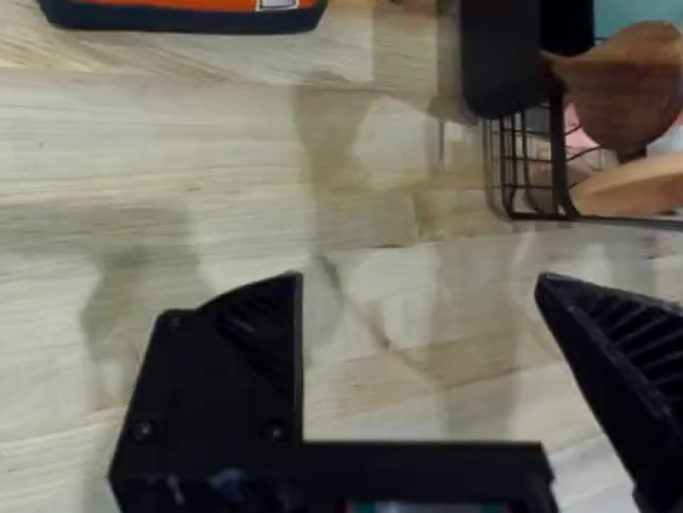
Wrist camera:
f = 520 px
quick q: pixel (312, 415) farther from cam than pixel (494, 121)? no
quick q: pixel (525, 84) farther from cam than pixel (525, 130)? no
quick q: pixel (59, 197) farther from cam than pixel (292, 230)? no
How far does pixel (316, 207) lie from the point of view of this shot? 43.1 centimeters
